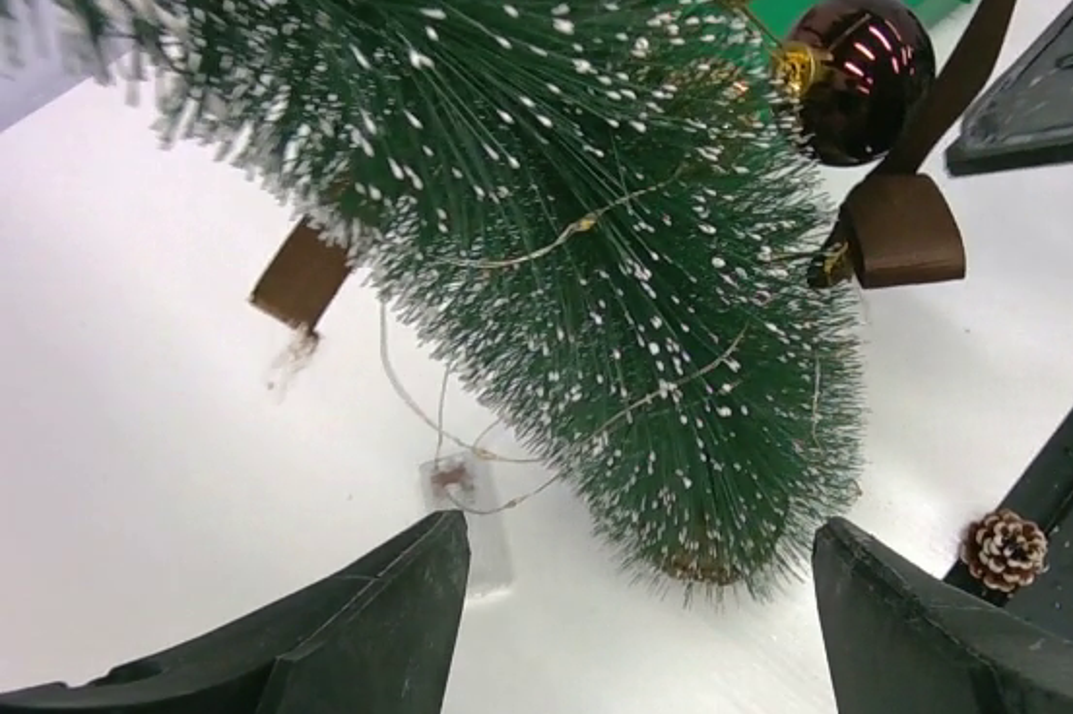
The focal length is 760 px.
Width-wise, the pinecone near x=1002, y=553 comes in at 4.0 centimeters.
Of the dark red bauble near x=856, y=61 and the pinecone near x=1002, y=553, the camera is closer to the dark red bauble.
